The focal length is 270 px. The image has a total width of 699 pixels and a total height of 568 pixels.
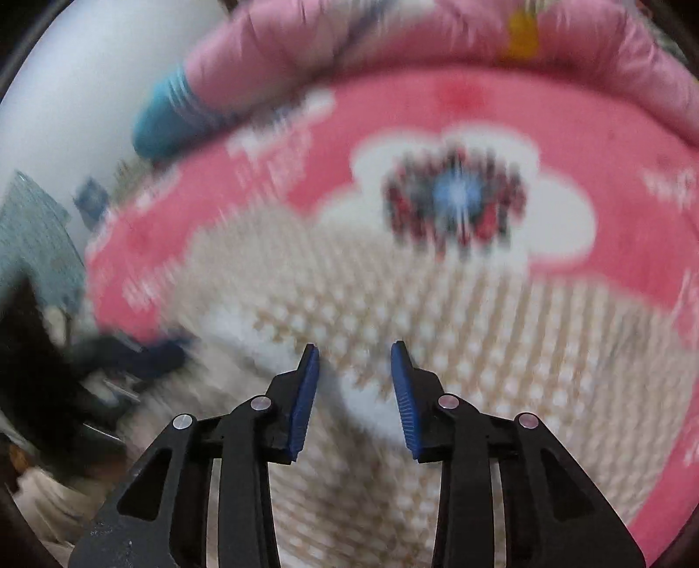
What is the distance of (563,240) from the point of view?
6.25 inches

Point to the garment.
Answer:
[481,350]

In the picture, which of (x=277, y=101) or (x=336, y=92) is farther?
(x=277, y=101)

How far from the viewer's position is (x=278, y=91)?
0.47 metres

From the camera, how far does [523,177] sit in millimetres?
195

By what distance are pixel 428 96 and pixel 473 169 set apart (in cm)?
17.9

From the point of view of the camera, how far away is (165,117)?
1.415 feet

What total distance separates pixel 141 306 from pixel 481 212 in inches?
17.95

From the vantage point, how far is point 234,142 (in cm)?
47.5

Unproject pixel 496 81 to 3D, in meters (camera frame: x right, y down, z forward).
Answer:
(0.212, -0.310, 0.274)

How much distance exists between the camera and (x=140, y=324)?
0.963 ft

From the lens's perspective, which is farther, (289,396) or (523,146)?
(523,146)

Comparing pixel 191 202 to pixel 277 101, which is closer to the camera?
pixel 191 202

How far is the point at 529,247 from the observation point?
16.8 cm

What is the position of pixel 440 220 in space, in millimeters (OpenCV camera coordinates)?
(68, -53, 205)

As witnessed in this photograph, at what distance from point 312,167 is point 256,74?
1.135 feet

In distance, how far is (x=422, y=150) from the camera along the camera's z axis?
0.822 ft

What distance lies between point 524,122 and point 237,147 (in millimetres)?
502
